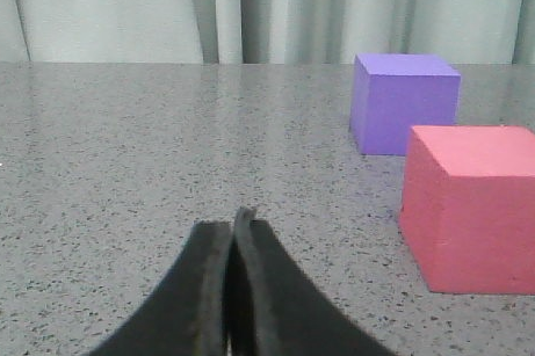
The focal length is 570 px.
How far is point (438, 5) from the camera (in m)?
0.646
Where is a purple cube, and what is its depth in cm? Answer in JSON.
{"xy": [399, 89], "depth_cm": 38.8}
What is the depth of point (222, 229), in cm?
11.4
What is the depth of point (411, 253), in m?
0.289
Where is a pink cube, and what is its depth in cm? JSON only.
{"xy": [492, 200], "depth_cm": 24.1}
